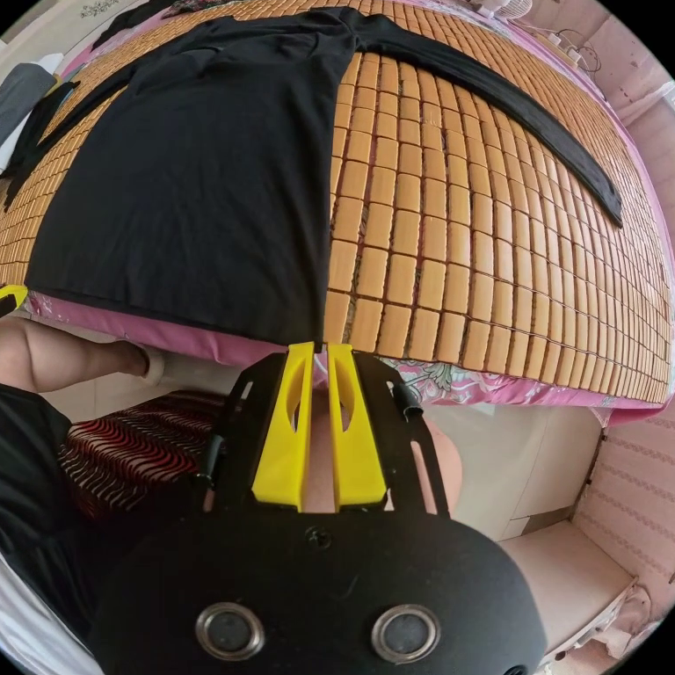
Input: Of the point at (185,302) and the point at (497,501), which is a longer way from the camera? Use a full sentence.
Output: Seen from the camera, of the point at (185,302) and the point at (497,501) the further one is the point at (497,501).
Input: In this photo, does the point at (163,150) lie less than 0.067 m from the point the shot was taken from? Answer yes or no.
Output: no
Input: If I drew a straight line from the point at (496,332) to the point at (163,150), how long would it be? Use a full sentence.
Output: Between the point at (496,332) and the point at (163,150), the distance is 0.355 m.
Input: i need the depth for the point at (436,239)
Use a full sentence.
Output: The photo places the point at (436,239) at a depth of 0.178 m.
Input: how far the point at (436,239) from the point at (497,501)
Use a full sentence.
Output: In the real scene, the point at (436,239) and the point at (497,501) are separated by 1.139 m, point to point.
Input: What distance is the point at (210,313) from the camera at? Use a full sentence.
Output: From the lens, the point at (210,313) is about 0.166 m away.
